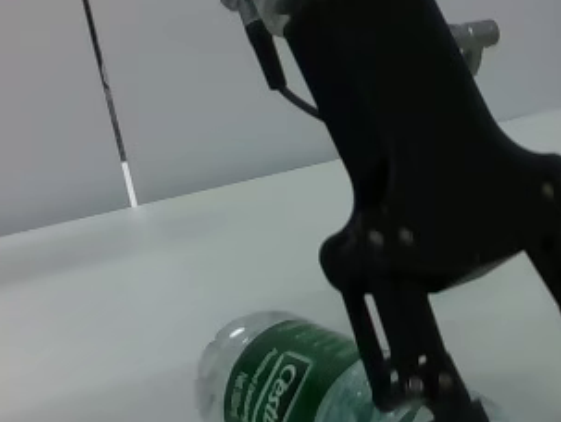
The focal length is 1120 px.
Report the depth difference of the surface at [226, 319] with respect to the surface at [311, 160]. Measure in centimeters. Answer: -29.1 cm.
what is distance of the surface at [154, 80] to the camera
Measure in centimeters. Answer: 85.3 cm.
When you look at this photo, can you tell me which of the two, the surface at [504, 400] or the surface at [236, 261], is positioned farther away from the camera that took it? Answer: The surface at [236, 261].
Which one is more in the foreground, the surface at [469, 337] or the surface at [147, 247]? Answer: The surface at [469, 337].
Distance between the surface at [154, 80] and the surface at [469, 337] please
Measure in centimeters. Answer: 39.9 cm.
